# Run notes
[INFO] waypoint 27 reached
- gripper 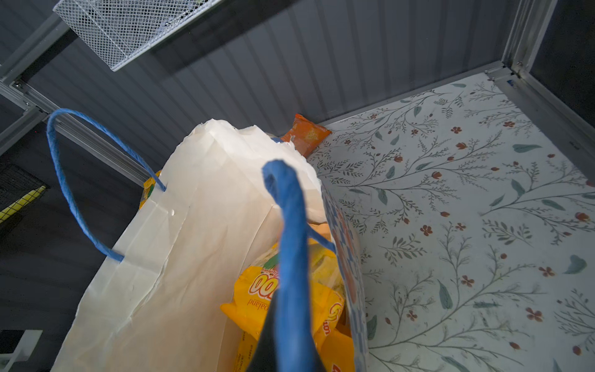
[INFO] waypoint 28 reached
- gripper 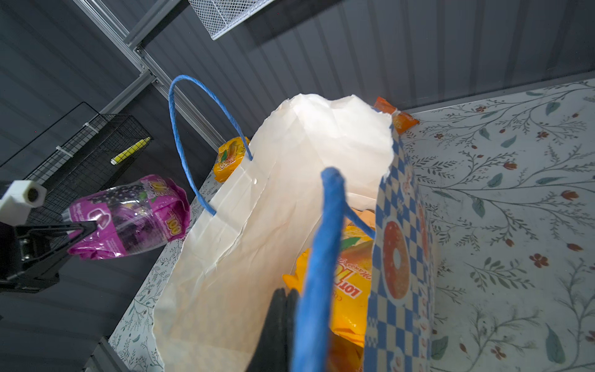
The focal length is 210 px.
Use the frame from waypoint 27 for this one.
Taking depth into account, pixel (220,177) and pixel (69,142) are 29.4 inches apart.
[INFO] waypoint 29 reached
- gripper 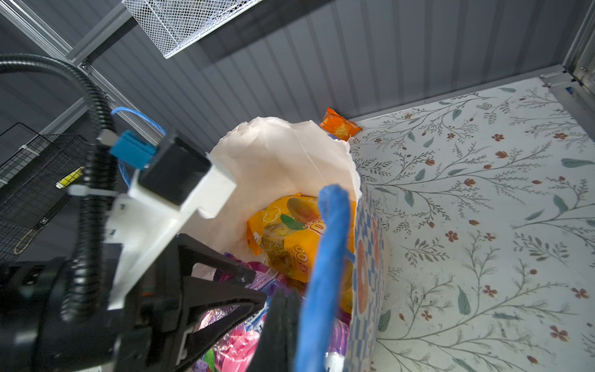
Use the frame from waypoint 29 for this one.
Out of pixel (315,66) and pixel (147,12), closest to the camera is pixel (147,12).
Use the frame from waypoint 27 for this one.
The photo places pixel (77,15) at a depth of 13.8 inches.
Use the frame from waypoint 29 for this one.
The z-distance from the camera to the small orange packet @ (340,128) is 22.0 inches.
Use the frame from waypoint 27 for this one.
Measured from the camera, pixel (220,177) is 11.0 inches away.
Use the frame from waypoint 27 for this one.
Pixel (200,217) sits 10.7 inches from the camera.
